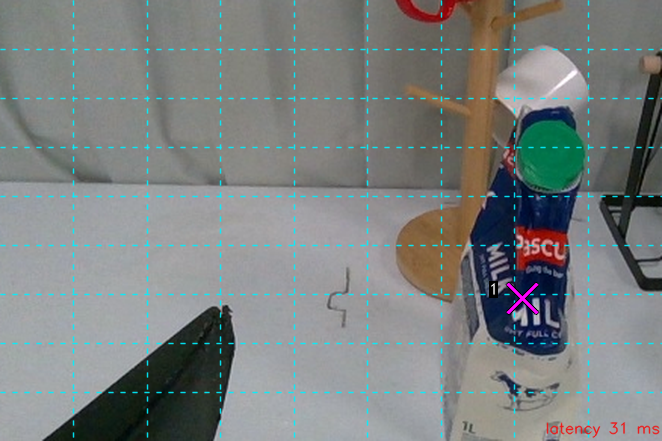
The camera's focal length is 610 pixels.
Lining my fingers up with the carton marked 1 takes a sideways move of 42 mm right.
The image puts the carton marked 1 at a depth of 278 mm.
